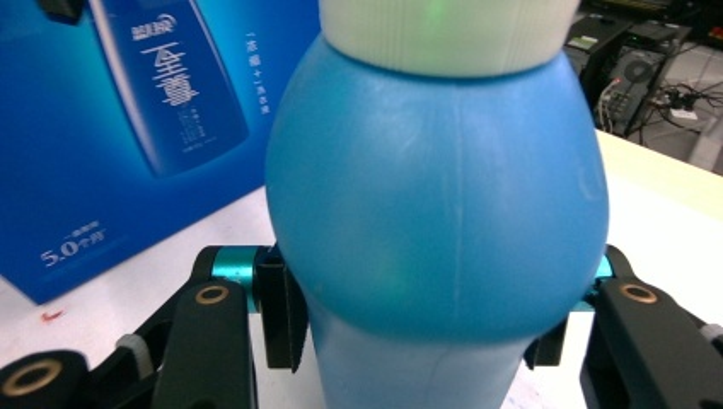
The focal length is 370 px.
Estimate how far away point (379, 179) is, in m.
0.053
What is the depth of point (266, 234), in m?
0.254
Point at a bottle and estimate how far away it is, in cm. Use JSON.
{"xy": [437, 191], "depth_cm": 5.2}
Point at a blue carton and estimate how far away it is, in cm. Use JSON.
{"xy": [142, 87], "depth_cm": 19.5}
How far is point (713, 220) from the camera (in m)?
0.252
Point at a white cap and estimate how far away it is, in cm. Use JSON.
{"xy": [428, 38], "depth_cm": 4.8}
